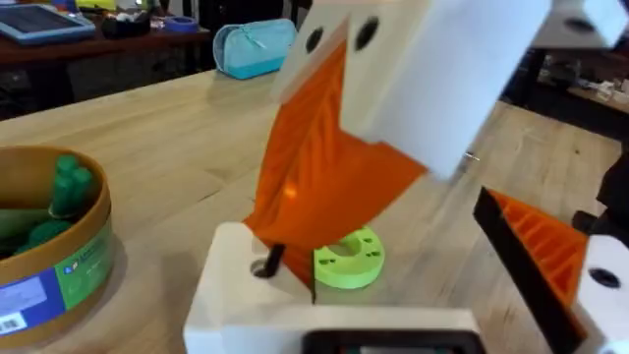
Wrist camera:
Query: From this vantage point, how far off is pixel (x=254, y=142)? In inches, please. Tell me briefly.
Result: It's roughly 21 inches from the lens.
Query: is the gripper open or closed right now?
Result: the gripper is open, with a gap between its orange fingers.
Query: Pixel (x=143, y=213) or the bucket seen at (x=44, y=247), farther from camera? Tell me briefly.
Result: Pixel (x=143, y=213), I'd say.
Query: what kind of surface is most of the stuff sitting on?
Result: it's on a light wooden table.
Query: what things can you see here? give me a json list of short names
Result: ["wooden table", "round tub with a label", "dark green objects", "lime green ring", "light blue pouch", "tablet-like device", "orange and white gripper"]
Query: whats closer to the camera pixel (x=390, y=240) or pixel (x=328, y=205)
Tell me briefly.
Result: Pixel (x=328, y=205) is the nearer one.
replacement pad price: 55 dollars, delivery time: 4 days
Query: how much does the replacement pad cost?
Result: 55 dollars
